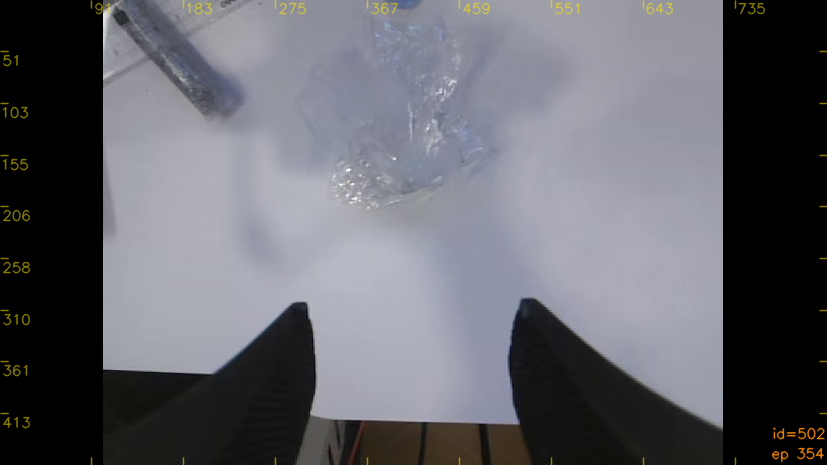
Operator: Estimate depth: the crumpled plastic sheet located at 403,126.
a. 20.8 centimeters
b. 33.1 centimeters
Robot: a
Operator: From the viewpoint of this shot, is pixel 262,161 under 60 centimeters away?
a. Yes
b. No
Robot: a
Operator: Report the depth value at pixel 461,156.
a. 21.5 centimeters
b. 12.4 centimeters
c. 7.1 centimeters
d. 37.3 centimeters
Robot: a
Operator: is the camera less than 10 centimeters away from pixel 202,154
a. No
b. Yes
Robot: a
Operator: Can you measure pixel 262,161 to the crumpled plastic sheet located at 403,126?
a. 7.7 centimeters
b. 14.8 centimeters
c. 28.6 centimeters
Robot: a
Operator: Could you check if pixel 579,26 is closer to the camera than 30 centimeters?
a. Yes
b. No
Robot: a
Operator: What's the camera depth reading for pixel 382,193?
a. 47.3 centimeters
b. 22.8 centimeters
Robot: b
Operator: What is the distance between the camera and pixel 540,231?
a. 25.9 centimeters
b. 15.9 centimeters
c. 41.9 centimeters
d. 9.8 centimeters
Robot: a
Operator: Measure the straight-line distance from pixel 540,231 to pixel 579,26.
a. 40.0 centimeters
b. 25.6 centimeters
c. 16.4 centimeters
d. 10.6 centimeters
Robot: d
